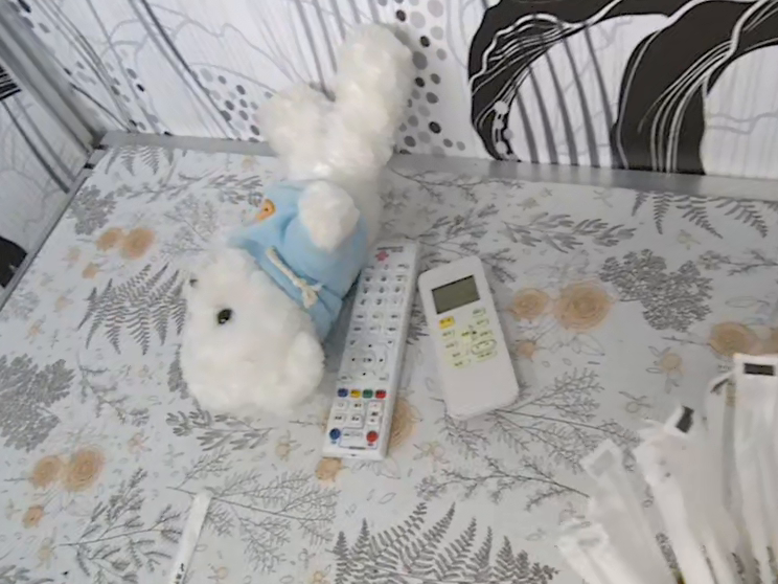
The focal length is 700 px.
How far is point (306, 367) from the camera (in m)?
0.516
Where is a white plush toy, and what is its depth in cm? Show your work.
Position in the image: (264, 290)
Endpoints: (227, 413), (360, 27)
Size in the image = sqrt((360 - 227)^2 + (413 - 27)^2) = 408 px
Real size: about 29.6 cm
Depth = focal length * real size / size in the image = 700 * 29.6 / 408 = 50.8 cm
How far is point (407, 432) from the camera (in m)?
0.534
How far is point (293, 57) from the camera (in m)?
0.658
